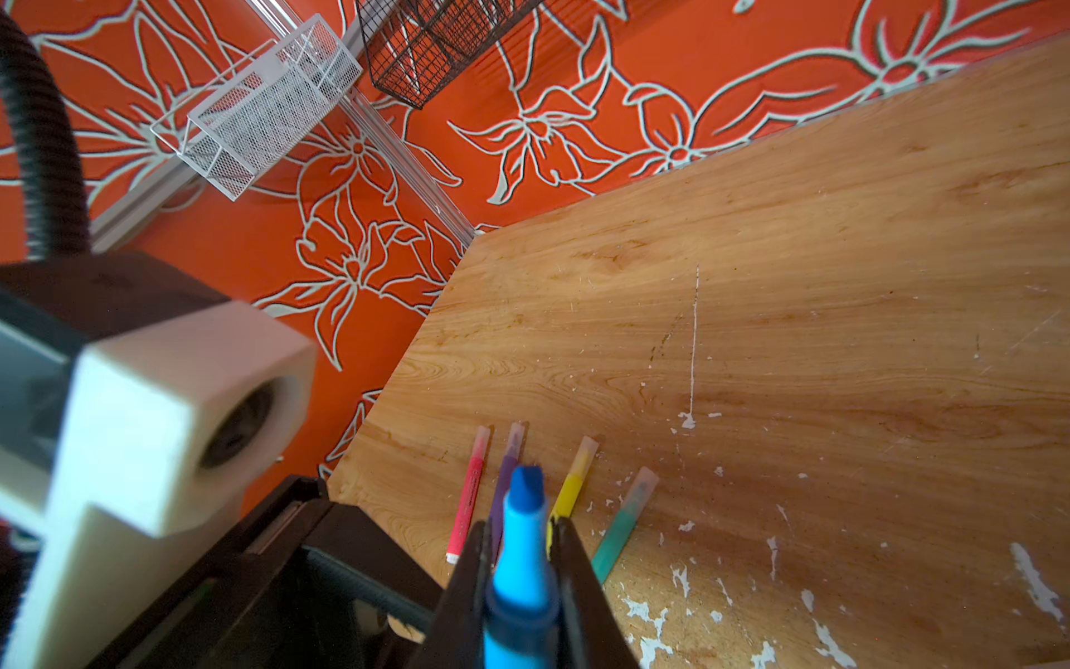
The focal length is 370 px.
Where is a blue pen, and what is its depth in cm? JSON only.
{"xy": [521, 593], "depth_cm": 6.9}
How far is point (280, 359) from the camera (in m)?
0.09
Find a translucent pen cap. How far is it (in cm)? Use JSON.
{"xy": [641, 491], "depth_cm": 29.8}
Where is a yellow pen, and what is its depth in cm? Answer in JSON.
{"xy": [585, 456], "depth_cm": 34.8}
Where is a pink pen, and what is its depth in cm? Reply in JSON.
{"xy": [477, 461], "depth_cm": 42.9}
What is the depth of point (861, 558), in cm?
20.8
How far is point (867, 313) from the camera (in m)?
0.28
